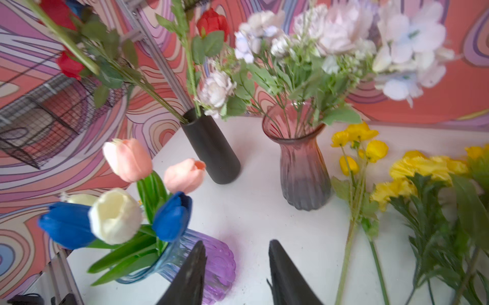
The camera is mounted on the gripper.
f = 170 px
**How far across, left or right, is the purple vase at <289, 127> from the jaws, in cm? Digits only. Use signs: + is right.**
9.1

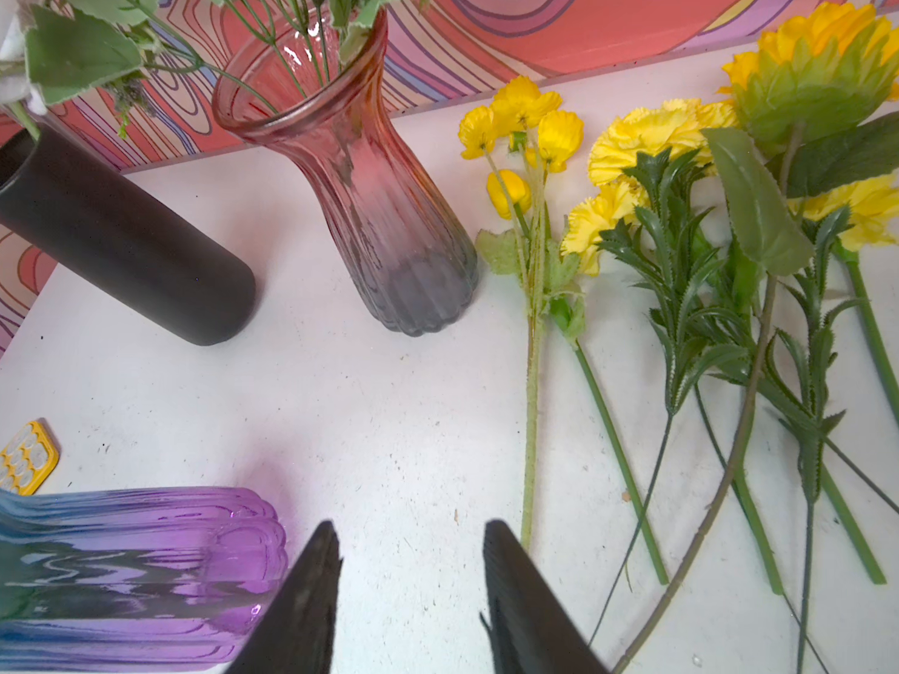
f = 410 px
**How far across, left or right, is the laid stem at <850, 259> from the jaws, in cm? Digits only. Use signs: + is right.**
28.6

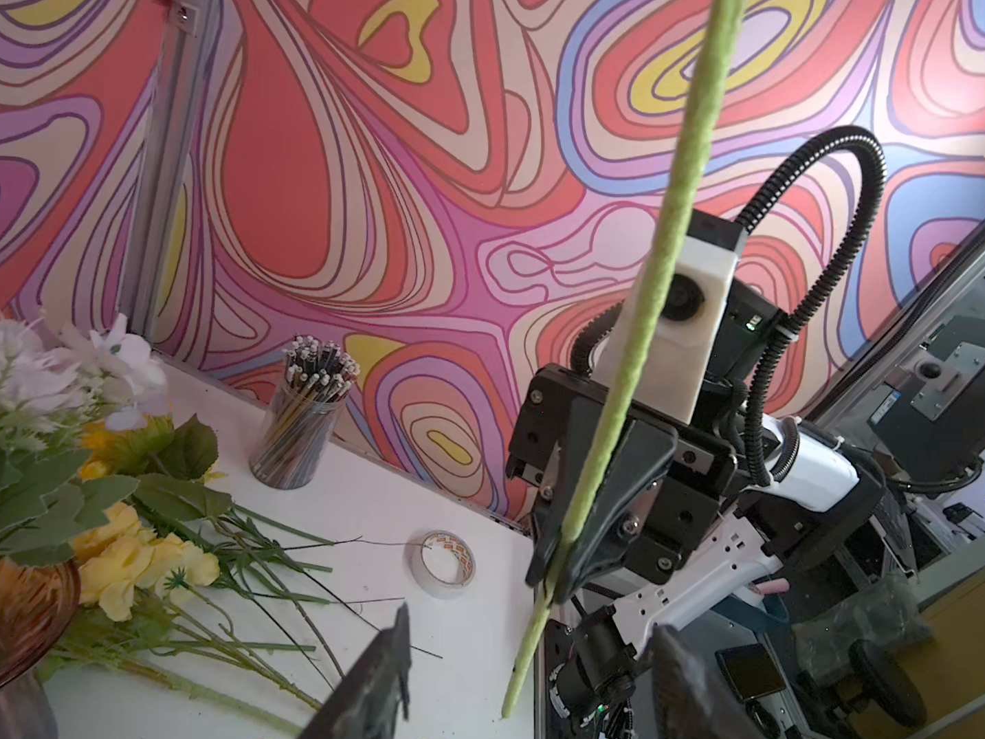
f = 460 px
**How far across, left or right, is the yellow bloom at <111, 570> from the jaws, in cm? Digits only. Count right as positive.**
-33.4

